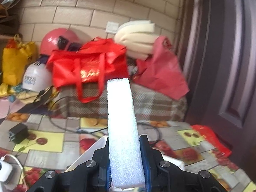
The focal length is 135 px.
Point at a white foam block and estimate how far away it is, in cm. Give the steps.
Pixel: (121, 130)
Edge pixels: (108, 135), (137, 132)
Span in pixels = sqrt((137 - 108)^2 + (135 - 132)^2) = 29 px
Real span: about 2.2 cm
Distance from the camera = focal length * real span / span in pixels = 135 * 2.2 / 29 = 10.2 cm
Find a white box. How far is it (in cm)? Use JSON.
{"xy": [86, 156], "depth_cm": 30.0}
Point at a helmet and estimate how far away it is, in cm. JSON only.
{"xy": [56, 40], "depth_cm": 55.9}
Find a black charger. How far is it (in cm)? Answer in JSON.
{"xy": [18, 132], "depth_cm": 29.2}
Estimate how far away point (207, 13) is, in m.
0.595
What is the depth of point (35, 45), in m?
0.666
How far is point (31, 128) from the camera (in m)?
0.376
